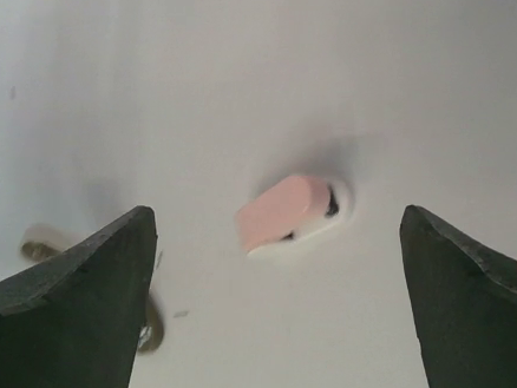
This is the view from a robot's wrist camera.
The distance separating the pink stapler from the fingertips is 102 mm.
